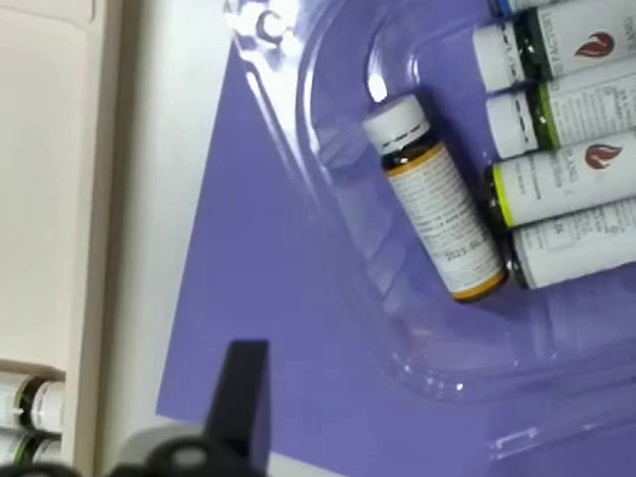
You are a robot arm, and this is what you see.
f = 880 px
The depth of the spot at (66,113) is 36.1 centimeters.
The photo places the purple mat at (227,263) at a depth of 37.2 centimeters.
Of the two, the spot at (15,54) and the spot at (548,29), the farther is the spot at (15,54).
The estimated depth of the spot at (486,17) from the camera is 31.5 centimeters.
Seen from the camera, the spot at (299,439) lies at a depth of 39.7 centimeters.
The camera depth at the spot at (465,446) is 38.1 centimeters.
The estimated distance from the purple mat at (227,263) to the spot at (15,54) is 11.7 centimeters.
